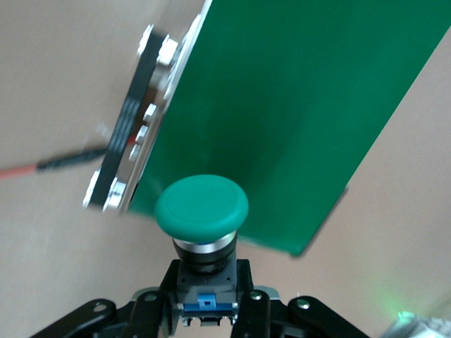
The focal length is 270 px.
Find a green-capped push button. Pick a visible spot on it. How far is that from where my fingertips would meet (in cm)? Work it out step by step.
Where the fingertips would meet: at (210, 275), depth ≈ 16.4 cm
Green-capped push button: at (201, 208), depth ≈ 11.4 cm
Forward = object depth - fingertip depth = 11.4 - 16.4 = -5.0 cm
Right of the fingertips ≈ -0.1 cm
Down from the fingertips ≈ -4.7 cm
Straight-line distance = √(forward² + right² + down²) = √((-5.0)² + (-0.1)² + (-4.7)²) = 6.9 cm
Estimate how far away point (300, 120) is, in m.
0.183
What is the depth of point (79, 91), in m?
0.211
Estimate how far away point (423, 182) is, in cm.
33.3
